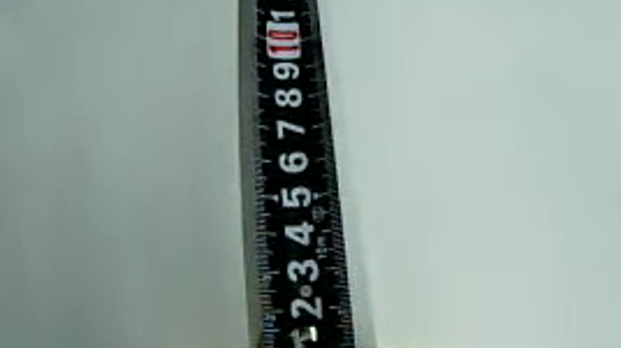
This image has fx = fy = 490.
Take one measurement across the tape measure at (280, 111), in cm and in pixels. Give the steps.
Real size: about 2.2 cm
Edge pixels: (251, 115), (327, 107)
Size in pixels = sqrt((327 - 251)^2 + (115 - 107)^2) = 76 px
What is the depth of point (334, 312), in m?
0.11
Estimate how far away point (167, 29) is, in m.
0.16
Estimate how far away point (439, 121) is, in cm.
14.9
